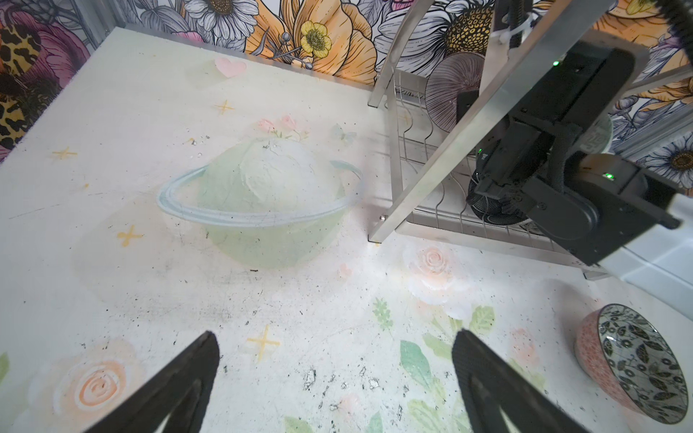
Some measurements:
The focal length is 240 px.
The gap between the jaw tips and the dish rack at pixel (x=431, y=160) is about 16.9 cm.
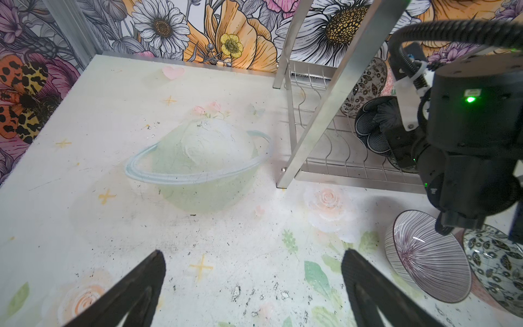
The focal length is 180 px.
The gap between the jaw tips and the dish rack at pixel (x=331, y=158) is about 34.8 cm.
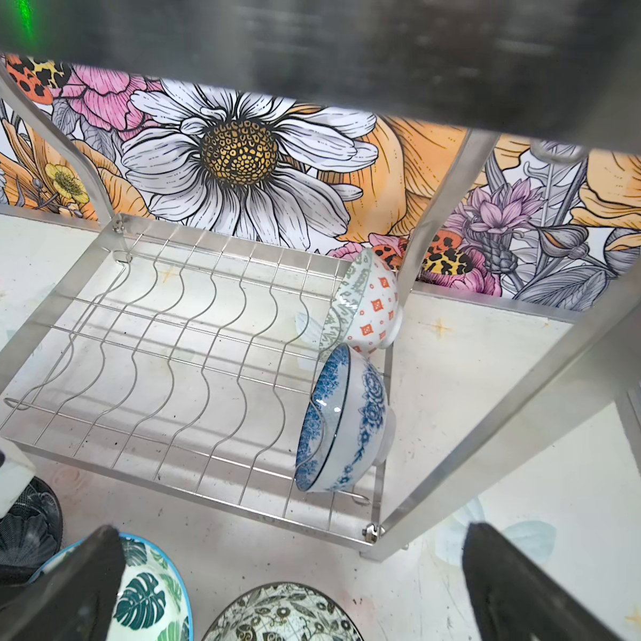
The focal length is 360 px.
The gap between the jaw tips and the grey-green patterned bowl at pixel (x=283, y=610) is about 19.4 cm.
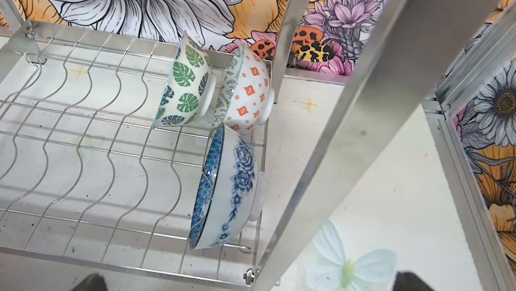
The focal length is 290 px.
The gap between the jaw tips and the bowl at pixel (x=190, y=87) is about 25.6 cm.
